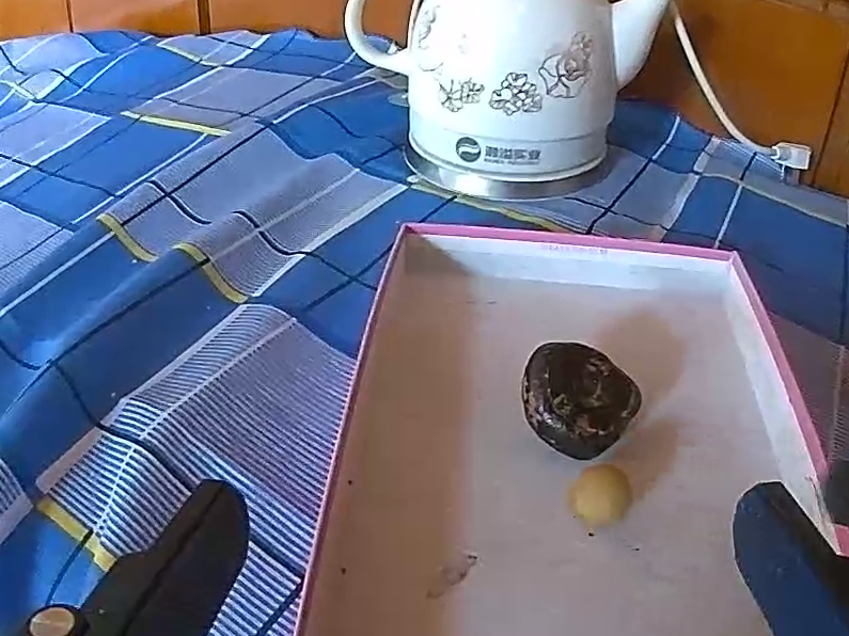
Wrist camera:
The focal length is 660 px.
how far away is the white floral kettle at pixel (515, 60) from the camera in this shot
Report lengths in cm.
38.8 cm.
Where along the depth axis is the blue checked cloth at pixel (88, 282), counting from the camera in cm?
32.7 cm.
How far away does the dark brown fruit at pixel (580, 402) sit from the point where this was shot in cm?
25.7 cm.
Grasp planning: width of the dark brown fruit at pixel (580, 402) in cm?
4.8 cm.
